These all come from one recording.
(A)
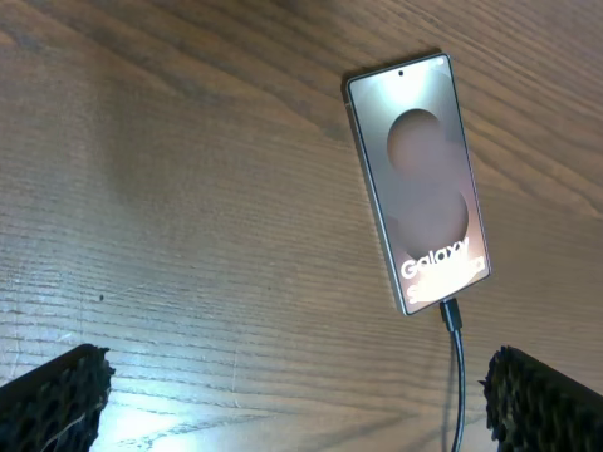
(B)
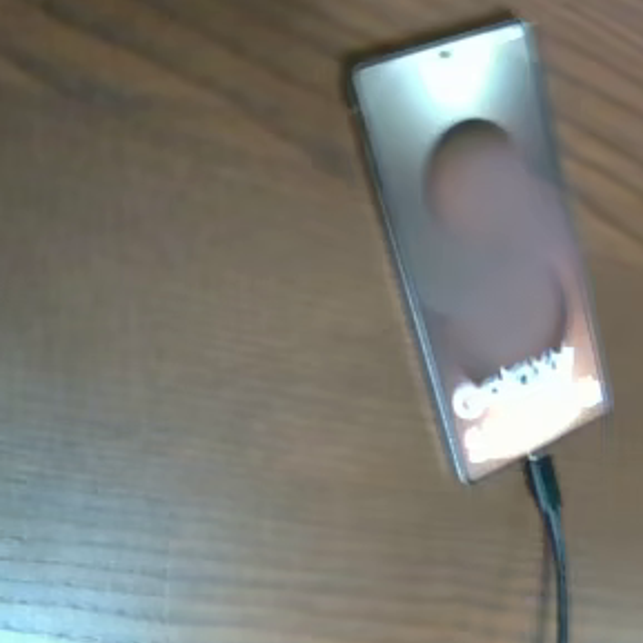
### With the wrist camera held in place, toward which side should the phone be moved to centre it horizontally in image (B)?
Left.

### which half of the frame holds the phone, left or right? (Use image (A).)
Right.

